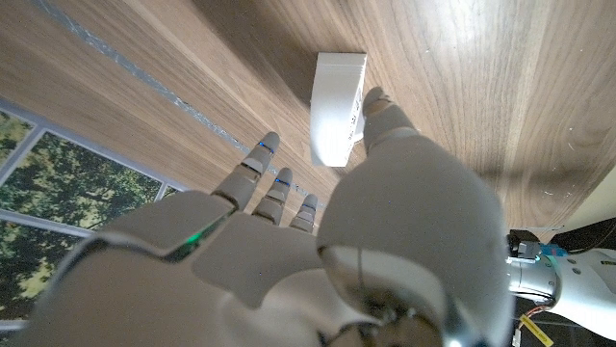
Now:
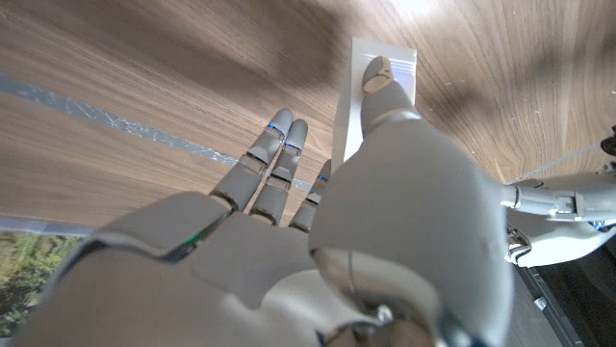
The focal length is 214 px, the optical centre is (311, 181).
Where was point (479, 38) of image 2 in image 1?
[438, 99]
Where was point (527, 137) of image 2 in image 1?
hidden
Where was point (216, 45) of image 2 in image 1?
[188, 1]
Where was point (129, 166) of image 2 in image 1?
[86, 75]
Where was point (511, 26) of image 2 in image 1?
[466, 101]
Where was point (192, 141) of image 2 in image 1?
[155, 78]
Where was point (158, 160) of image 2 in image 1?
[118, 82]
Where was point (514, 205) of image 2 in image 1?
hidden
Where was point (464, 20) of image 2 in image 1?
[426, 79]
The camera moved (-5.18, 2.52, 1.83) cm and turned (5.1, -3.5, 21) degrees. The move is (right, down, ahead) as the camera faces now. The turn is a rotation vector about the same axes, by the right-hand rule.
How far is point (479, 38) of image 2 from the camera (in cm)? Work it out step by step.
In image 1: (438, 99)
Lens distortion: small, but non-square pixels can throw off triangulation
Estimated depth ≈ 21.5 cm
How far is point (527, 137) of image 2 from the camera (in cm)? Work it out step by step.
In image 1: hidden, so can't triangulate
Estimated depth ≈ 38.3 cm
